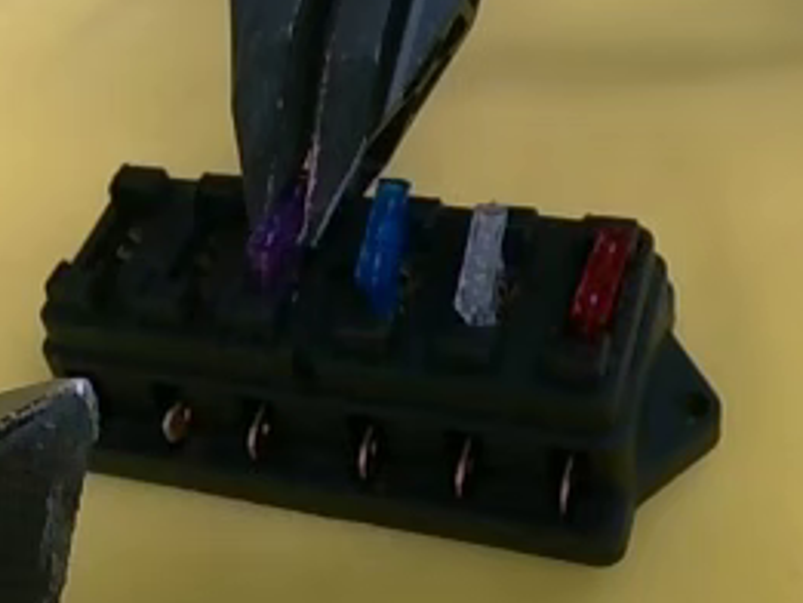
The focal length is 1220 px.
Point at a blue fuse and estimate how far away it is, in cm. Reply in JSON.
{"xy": [386, 232], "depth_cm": 16.6}
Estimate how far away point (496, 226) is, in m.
0.167
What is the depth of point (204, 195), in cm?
18.0
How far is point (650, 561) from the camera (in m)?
0.174
